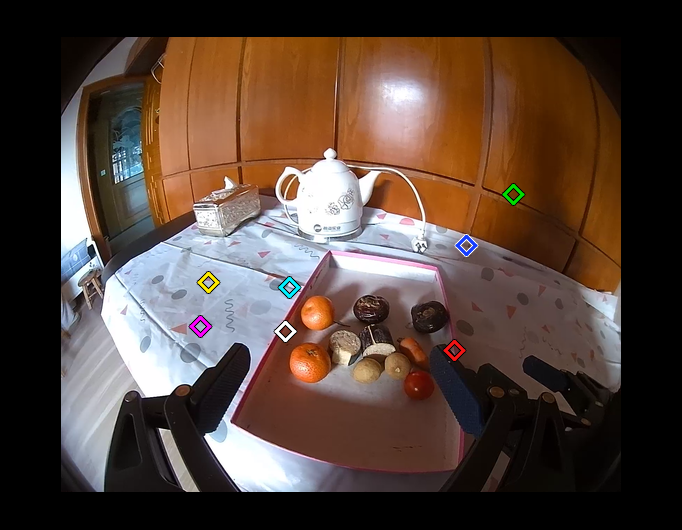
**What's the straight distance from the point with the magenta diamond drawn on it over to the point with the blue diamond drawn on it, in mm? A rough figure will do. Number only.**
587

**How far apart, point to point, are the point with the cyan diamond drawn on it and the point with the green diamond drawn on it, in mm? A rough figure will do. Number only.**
571

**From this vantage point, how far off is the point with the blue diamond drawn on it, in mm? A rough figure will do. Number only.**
477

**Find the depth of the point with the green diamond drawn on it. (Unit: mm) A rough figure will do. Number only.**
379

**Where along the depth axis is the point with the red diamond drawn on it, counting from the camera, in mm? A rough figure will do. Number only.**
197

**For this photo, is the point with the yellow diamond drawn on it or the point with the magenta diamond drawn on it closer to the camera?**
point with the magenta diamond drawn on it

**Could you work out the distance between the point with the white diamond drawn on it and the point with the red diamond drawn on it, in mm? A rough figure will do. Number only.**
186

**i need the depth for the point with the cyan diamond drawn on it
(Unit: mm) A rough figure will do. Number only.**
323

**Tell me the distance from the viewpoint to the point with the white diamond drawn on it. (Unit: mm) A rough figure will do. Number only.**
226

